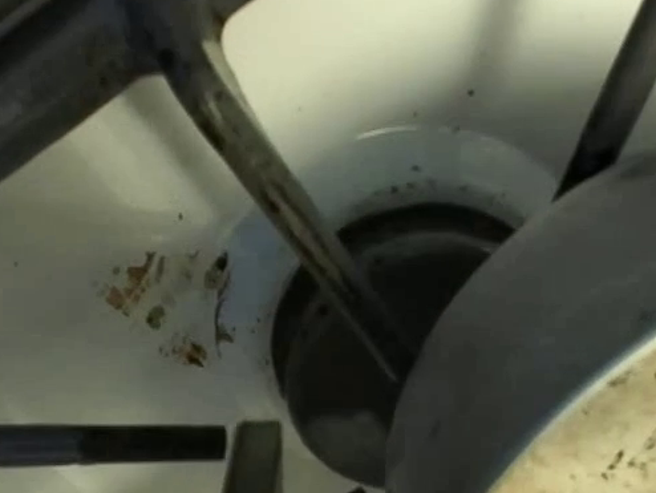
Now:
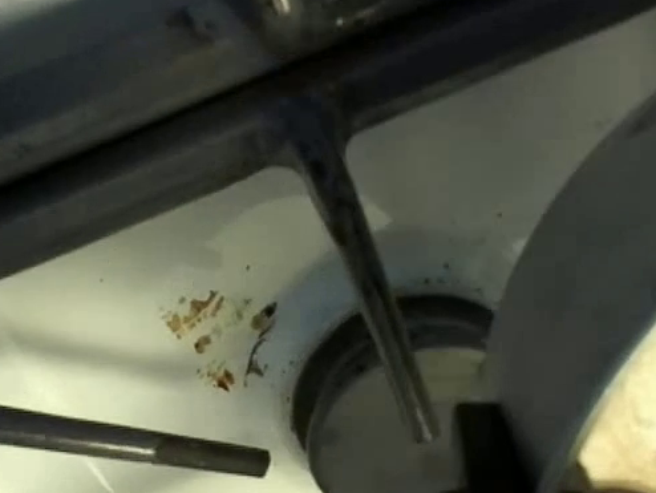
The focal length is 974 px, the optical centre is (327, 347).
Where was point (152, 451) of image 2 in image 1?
[76, 451]
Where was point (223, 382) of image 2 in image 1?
[194, 357]
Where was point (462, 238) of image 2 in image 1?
[430, 131]
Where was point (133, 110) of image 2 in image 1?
out of view
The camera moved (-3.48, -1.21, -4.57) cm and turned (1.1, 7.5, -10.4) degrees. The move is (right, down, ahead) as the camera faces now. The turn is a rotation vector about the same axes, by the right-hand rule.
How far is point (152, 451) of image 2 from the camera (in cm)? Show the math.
In image 1: (76, 451)
Lens distortion: small
With the camera's turn undone = (76, 451) rotated by (-1.1, -7.5, 10.4) degrees = (-83, 414)
Disparity in x = -83 - 152 = -235 px
Pixels from centre = -83 - 327 = -410 px
Depth = (focal length × move right - pixels from centre × move ahead) / disparity = (974 × (-3.48) - (-410) × (-4.57)) / (-235) = (-3389.52 - 1873.7) / (-235) = -5263.22 / (-235) = 22.4 cm
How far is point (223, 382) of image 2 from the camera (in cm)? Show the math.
In image 1: (194, 357)
Lens distortion: small
With the camera's turn undone = (194, 357) rotated by (-1.1, -7.5, 10.4) degrees = (60, 340)
Disparity in x = 60 - 223 = -163 px
Pixels from centre = 60 - 327 = -267 px
Depth = (focal length × move right - pixels from centre × move ahead) / disparity = (974 × (-3.48) - (-267) × (-4.57)) / (-163) = (-3389.52 - 1220.19) / (-163) = -4609.71 / (-163) = 28.3 cm
